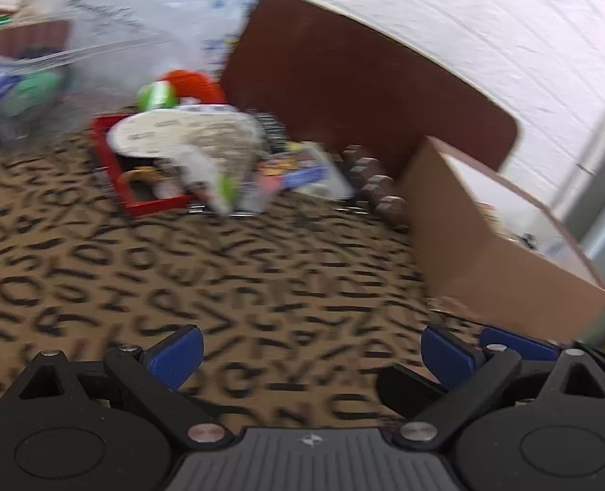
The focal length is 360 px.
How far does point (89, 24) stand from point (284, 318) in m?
0.568

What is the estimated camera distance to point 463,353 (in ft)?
0.334

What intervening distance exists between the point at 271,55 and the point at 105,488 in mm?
541

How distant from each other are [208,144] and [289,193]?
138 mm

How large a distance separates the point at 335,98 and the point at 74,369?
1.689 ft

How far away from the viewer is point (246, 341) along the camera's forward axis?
257mm

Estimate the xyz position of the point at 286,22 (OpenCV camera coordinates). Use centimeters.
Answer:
(-2.5, -32.3, 45.0)

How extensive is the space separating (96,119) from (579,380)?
439 millimetres

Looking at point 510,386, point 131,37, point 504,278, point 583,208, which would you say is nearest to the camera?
point 510,386

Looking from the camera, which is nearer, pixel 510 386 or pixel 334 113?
pixel 510 386

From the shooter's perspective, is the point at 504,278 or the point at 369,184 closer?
the point at 504,278

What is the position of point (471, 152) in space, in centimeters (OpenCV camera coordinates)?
(28.2, -15.5, 54.2)

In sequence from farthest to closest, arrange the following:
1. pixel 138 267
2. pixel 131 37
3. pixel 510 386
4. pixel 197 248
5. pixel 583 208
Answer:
pixel 583 208
pixel 131 37
pixel 197 248
pixel 138 267
pixel 510 386

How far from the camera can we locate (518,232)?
2.012 ft

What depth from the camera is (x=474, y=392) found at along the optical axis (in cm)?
7.0

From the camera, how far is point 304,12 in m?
0.441

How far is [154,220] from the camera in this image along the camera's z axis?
31.8 centimetres

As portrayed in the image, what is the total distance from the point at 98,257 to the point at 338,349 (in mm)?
206

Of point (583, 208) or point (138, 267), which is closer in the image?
point (138, 267)

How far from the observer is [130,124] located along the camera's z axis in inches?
13.84

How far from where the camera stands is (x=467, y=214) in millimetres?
365

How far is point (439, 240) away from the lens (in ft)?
1.334

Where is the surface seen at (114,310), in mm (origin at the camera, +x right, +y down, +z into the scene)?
(-131, 46, 223)
